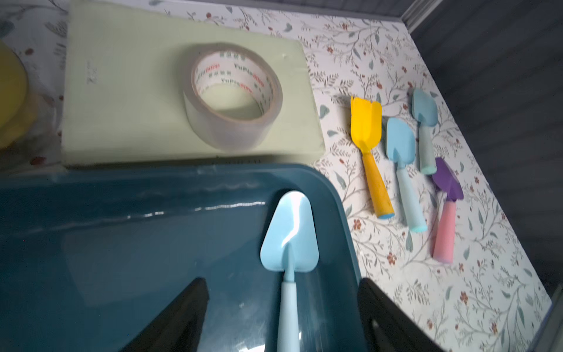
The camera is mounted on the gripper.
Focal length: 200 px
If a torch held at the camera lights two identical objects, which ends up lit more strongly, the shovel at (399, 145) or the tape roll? The tape roll
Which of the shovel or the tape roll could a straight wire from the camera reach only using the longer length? The shovel
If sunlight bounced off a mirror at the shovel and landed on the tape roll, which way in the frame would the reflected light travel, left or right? Left
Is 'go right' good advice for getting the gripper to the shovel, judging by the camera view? Yes
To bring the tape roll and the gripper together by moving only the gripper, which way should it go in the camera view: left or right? Left
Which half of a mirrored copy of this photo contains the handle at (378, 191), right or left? Left
